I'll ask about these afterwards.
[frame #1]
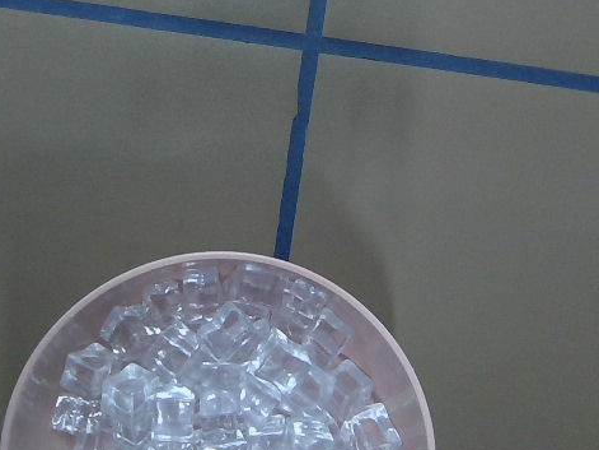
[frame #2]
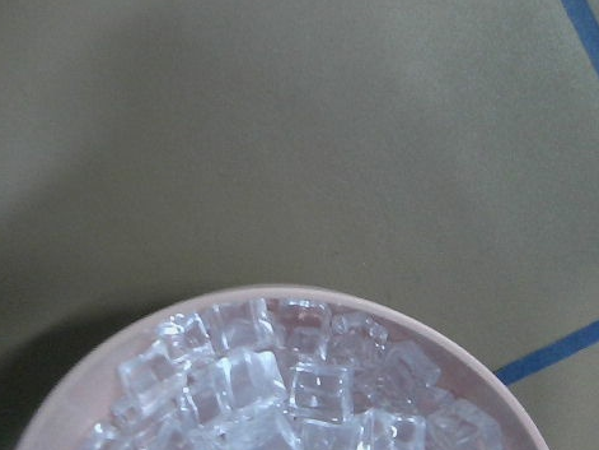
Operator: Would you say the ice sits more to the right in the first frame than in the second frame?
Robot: No
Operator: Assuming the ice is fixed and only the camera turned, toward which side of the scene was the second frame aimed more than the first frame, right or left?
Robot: Left
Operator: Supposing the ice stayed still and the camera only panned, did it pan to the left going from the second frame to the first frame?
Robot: No
